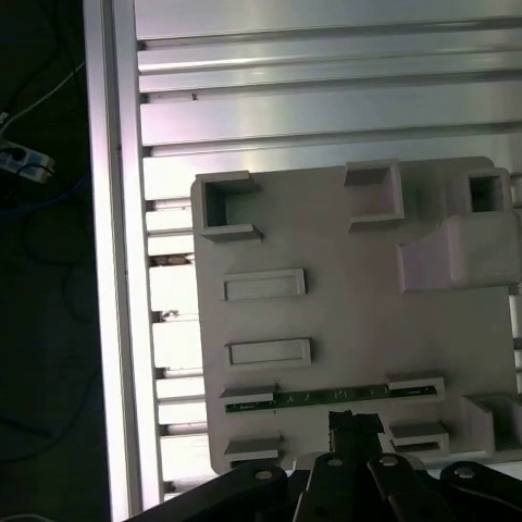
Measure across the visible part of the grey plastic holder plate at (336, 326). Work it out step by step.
Physical size ≈ 21.6 cm
Opposite edges: (201, 325), (508, 302)
Size in pixels = √((508 − 201)² + (325 − 302)²) = 308 px
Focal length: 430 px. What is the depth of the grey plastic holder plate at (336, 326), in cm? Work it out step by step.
Distance = focal length × physical size / size in pixels = 430 × 21.6 / 308 = 30.2 cm
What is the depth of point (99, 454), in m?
1.10
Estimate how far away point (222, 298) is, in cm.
28.7
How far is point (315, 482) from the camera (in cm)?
10.3
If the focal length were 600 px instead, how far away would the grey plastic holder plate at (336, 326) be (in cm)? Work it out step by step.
Distance = focal length × physical size / size in pixels = 600 × 21.6 / 308 = 42.1 cm
